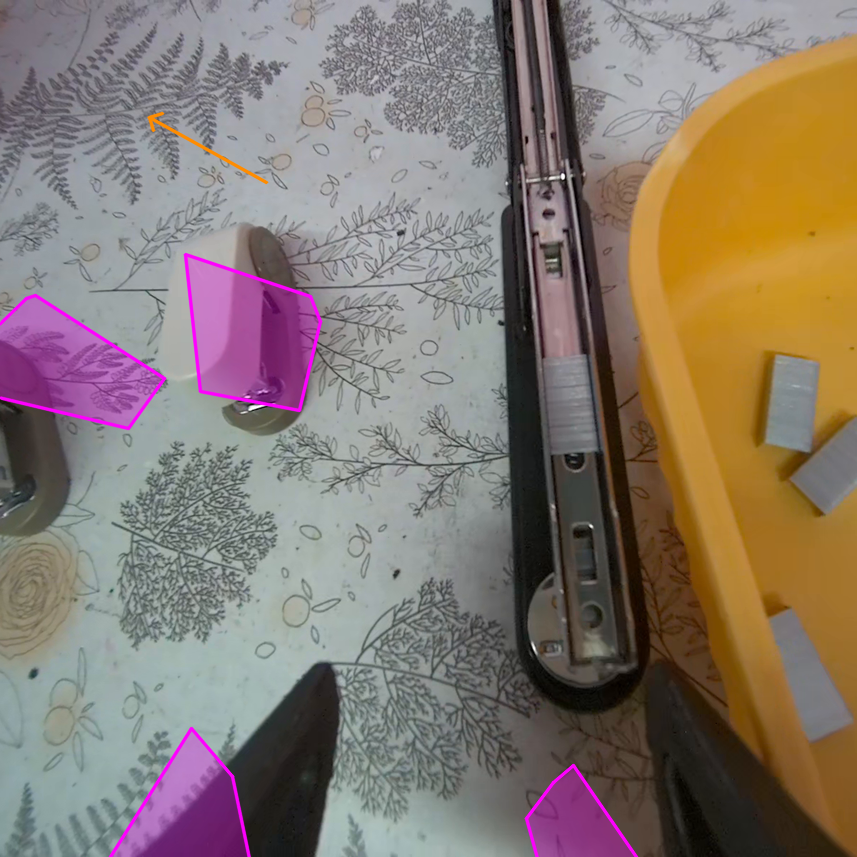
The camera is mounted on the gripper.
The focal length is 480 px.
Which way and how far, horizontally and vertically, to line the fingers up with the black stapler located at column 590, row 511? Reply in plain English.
26mm to the right and 13mm up.
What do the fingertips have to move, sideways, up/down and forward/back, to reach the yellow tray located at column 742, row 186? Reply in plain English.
I'd say 68mm to the right, 81mm up and 77mm forward.
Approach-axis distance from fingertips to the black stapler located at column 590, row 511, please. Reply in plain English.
The black stapler located at column 590, row 511: 36mm.
